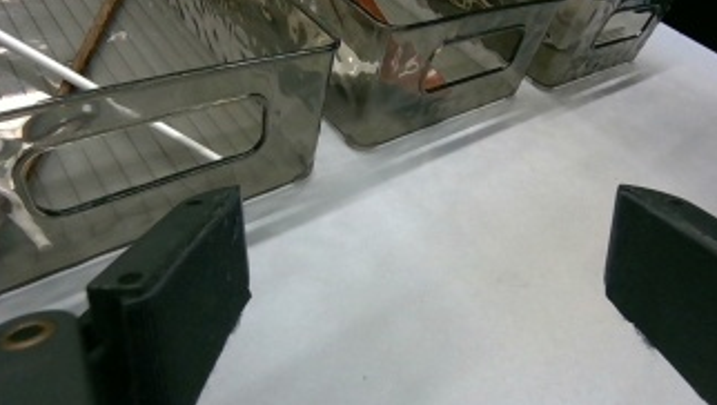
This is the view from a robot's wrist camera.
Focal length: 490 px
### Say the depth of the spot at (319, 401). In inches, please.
Approx. 6.9 in.

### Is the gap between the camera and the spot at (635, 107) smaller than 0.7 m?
Yes.

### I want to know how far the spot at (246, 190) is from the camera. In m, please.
Approx. 0.222 m.

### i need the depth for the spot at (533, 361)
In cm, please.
Approx. 20.0 cm.

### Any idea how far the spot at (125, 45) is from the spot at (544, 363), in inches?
Approx. 11.2 in.

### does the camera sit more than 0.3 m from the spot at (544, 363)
No.

